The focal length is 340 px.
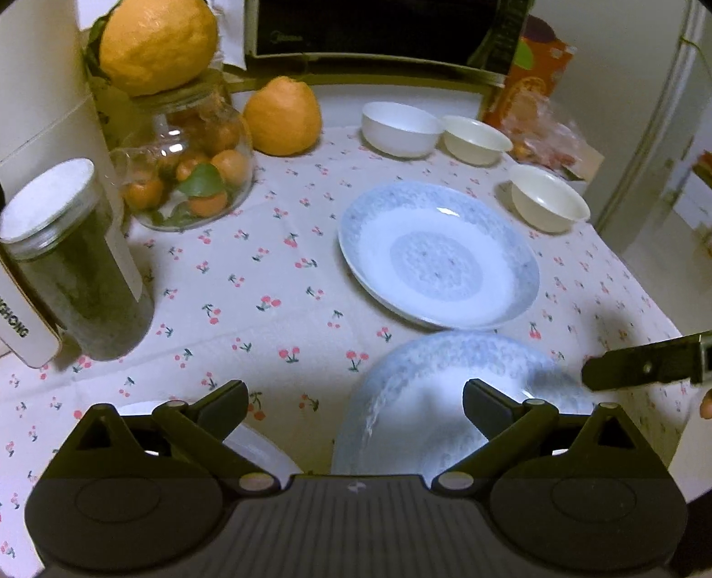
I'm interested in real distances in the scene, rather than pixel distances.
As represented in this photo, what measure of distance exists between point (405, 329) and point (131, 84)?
0.272 m

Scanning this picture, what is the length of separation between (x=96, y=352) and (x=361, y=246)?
0.219 meters

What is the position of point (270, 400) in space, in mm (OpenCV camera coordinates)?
(-51, 66, 189)

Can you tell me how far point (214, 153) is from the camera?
0.939 feet

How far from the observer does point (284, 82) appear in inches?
12.80

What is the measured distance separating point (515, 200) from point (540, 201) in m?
0.069

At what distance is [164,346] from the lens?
200mm

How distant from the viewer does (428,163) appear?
41.7 centimetres

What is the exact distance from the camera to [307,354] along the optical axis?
21.3 cm

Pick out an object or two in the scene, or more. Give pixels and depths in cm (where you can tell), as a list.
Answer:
- counter (266,322): 22.5 cm
- blue-patterned plate (437,256): 28.6 cm
- white plate (263,449)
- large citrus fruit (158,41)

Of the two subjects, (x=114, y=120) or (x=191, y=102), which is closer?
(x=191, y=102)

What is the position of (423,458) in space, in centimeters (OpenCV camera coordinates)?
(3.8, 9.6, 17.2)

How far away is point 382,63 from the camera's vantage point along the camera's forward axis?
1.454 feet

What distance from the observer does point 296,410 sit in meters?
0.188

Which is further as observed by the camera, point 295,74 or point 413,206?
point 295,74

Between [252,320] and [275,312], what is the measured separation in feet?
0.057

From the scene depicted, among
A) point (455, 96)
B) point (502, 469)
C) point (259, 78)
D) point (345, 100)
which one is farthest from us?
point (455, 96)

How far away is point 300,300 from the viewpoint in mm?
240
